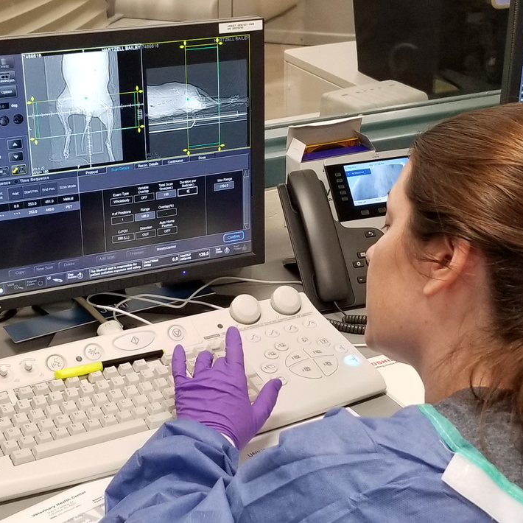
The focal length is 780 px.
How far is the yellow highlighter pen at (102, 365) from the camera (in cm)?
105.1
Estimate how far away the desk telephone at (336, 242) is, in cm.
137.4
